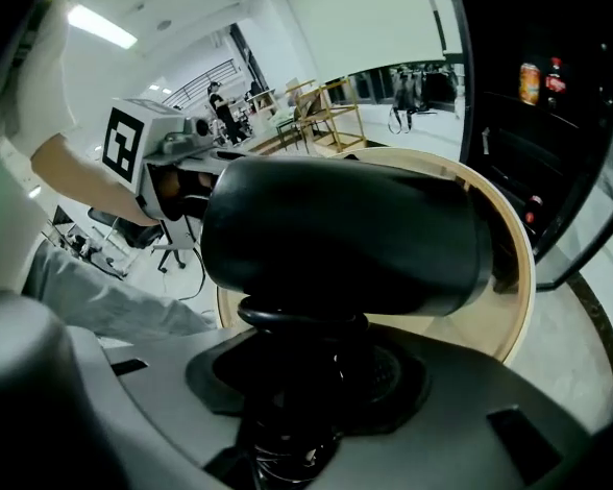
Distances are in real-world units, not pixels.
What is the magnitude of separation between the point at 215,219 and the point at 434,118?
1.23 metres

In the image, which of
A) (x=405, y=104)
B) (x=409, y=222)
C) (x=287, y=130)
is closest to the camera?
(x=409, y=222)

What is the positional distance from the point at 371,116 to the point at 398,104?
27.6 cm

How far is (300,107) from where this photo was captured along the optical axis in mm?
1401

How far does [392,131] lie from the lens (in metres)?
0.97

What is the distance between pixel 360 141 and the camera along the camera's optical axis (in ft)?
3.93

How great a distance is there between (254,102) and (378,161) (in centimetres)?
343.3

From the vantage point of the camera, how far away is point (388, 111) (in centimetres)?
90.5

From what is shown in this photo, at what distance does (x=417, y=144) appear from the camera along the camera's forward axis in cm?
84.0

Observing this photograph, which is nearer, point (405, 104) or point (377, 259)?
point (377, 259)

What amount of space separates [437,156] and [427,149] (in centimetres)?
79.6

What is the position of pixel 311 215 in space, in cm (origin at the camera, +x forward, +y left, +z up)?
(6.5, -0.2, 1.2)

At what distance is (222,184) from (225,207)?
15mm

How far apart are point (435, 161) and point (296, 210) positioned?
45.6 centimetres

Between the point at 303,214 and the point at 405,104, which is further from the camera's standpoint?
the point at 405,104

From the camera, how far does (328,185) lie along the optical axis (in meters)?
0.07

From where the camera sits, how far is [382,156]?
1.349ft

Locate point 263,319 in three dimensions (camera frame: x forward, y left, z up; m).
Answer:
(0.074, 0.022, -0.037)

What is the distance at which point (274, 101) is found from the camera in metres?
2.40

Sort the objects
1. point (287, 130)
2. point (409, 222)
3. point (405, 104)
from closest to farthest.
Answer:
point (409, 222), point (405, 104), point (287, 130)

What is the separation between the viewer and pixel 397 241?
2.38 inches

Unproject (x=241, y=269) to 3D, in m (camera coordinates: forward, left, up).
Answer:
(0.077, 0.033, -0.013)

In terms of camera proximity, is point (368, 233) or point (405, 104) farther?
point (405, 104)
